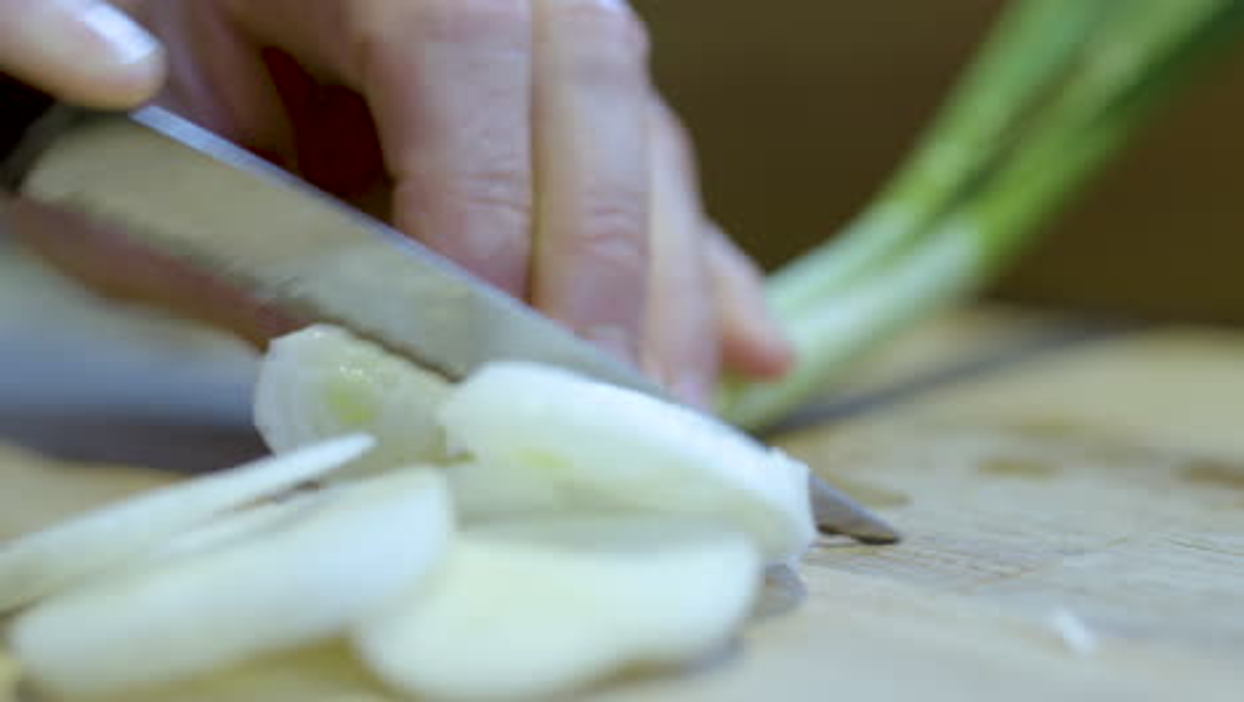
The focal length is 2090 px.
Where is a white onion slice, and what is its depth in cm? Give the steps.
Position in the image: (346, 397)
Edges: (259, 373), (442, 432)
Size in pixels = √((442 − 259)² + (432 − 373)²) = 192 px
Actual size ≈ 2.5 cm
Distance = focal length × actual size ÷ size in pixels = 2090 × 2.5 ÷ 192 = 27.2 cm
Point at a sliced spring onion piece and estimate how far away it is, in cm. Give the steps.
Position in the image: (615, 458)
Edges: (442, 418), (806, 501)
Size in pixels = √((806 − 442)² + (501 − 418)²) = 373 px
Actual size ≈ 4.5 cm
Distance = focal length × actual size ÷ size in pixels = 2090 × 4.5 ÷ 373 = 25.2 cm
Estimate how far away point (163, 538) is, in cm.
24.9
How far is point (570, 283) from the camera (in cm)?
31.7
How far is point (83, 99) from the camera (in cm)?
27.6
